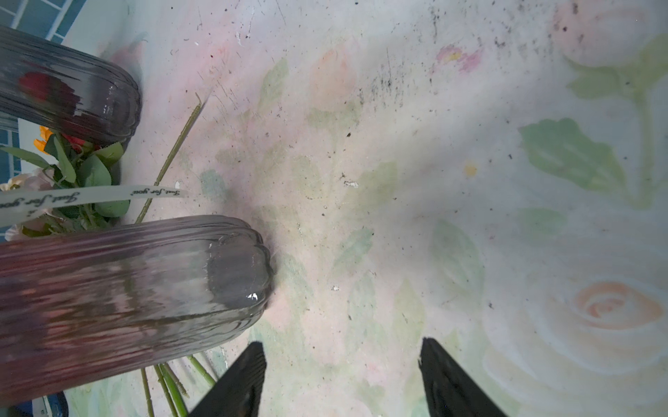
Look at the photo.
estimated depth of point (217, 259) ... 7 in
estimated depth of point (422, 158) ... 6 in
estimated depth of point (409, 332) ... 6 in
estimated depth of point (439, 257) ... 6 in
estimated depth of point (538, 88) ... 5 in
